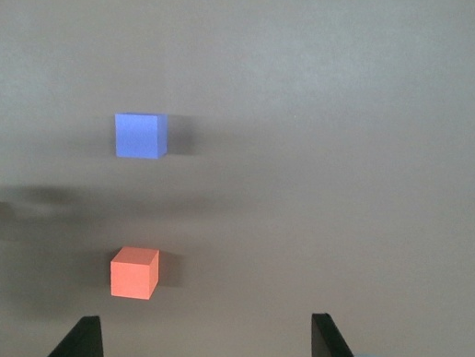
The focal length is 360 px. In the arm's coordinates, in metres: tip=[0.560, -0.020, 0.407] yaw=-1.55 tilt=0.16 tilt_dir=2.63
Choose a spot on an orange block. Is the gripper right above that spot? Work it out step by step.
Orange block: at (135, 274)
Where the gripper would land: (241, 164)
Error right in the picture ≈ -0.162 m
Error up in the picture ≈ -0.163 m
Picture right, in the arm's axes = (cos(yaw), sin(yaw)) = (cos(-1.55), sin(-1.55)) = (0.021, -1.000)
Picture up, in the arm's axes = (-sin(yaw), cos(yaw)) = (1.000, 0.021)
Move = error right * picture right + error up * picture up = -0.162 * (0.021, -1.000) + (-0.163) * (1.000, 0.021) = (-0.166, 0.159) m
Goal = tip + move = (0.560, -0.020) + (-0.166, 0.159) = (0.394, 0.139) m
Distance to move = sqrt((-0.166)^2 + 0.159^2) = 0.230 m
Lined up (within 0.02 m)? 0.230 >= 0.02, so no
